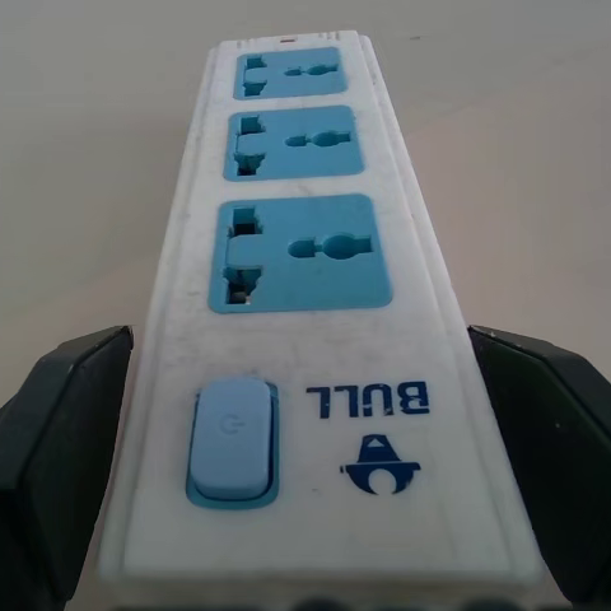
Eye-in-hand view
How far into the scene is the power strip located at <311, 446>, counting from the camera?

2.7 inches

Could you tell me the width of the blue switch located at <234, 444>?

0.5 inches

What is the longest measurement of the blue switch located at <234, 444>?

0.7 inches

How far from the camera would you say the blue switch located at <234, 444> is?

2.6 inches

